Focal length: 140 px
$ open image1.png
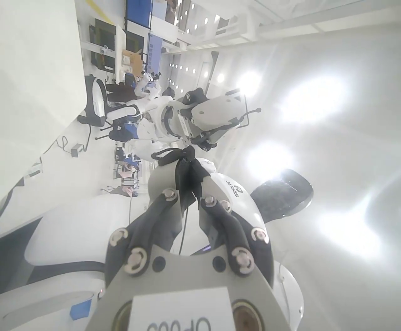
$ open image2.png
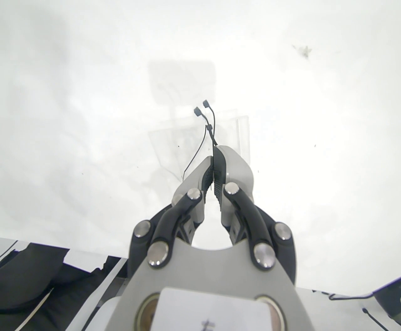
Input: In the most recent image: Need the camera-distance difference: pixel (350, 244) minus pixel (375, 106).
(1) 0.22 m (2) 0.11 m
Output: (2)
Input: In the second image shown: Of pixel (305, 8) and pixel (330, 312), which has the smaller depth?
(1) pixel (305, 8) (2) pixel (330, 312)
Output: (1)
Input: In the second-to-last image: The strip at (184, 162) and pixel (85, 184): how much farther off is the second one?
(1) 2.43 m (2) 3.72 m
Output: (1)
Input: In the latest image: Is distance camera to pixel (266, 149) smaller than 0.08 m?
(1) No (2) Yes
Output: (1)
